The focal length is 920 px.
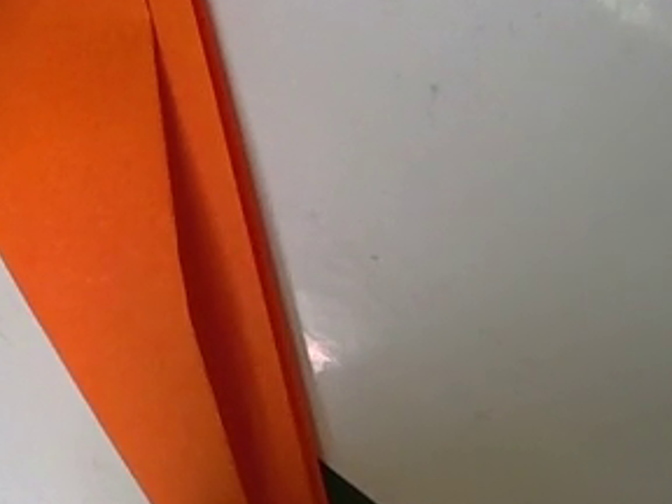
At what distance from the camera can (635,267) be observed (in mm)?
71

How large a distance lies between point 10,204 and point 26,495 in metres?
0.04

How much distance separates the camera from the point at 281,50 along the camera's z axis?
0.08 meters

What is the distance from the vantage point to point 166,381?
0.295 ft

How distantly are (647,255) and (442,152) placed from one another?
0.055 feet

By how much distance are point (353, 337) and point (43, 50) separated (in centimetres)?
4.2

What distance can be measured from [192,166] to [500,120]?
0.091 ft

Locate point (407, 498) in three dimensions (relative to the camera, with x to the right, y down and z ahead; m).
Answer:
(0.006, 0.022, 0.084)

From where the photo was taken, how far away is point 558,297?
0.07 m

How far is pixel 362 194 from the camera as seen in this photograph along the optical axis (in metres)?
0.08

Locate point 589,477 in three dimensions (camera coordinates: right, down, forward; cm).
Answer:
(1.9, 1.8, 7.6)

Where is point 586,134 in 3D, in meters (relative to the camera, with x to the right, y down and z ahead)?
(0.018, -0.009, 0.071)

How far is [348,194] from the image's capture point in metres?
0.08

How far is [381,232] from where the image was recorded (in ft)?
0.26

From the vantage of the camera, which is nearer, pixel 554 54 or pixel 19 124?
pixel 554 54

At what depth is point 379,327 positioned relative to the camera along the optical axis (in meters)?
0.08

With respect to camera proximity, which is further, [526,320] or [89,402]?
[89,402]

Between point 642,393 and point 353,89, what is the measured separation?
0.03 meters

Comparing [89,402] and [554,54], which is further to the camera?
[89,402]

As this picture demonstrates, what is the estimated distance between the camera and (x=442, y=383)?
0.08 meters
